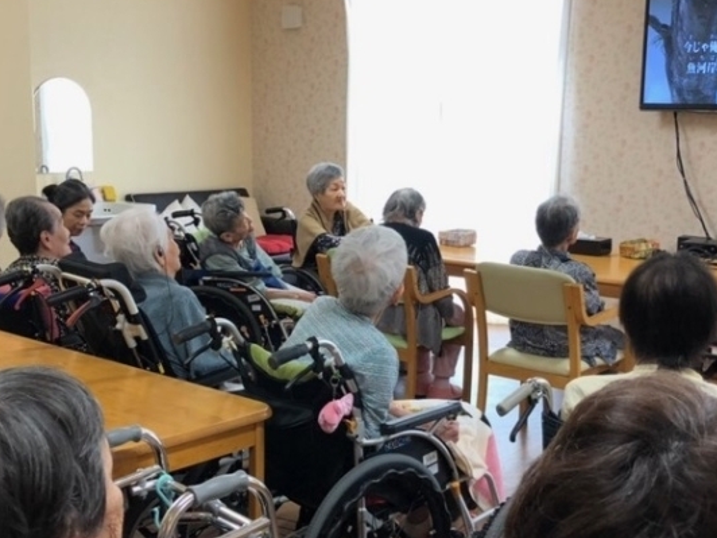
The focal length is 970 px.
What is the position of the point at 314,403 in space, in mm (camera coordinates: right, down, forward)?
(-104, 319, 2299)

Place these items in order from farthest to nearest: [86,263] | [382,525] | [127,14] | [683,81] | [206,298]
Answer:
[127,14]
[683,81]
[206,298]
[86,263]
[382,525]

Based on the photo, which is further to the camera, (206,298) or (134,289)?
(206,298)

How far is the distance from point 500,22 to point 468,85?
442 millimetres

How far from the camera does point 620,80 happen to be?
547 centimetres

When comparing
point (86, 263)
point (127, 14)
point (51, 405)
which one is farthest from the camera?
point (127, 14)

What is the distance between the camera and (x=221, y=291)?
3.48 m

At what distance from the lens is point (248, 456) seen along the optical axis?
235cm

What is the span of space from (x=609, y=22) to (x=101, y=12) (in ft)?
10.5

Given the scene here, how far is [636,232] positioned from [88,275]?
3.56m

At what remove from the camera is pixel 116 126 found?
643cm

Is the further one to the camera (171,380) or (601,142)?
(601,142)

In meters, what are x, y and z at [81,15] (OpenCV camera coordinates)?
(-1.76, -1.61, 6.15)

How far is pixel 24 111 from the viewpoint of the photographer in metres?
5.02

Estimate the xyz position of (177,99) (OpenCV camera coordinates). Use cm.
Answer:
(-127, -119, 679)

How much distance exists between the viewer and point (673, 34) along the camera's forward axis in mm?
5116

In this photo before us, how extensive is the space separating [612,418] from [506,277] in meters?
2.94

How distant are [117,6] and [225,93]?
1.08 meters

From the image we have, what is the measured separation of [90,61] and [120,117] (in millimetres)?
421

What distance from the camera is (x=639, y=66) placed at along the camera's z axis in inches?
212

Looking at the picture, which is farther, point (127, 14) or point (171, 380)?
point (127, 14)

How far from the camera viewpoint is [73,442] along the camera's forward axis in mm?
1194

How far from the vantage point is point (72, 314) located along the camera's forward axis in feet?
9.20
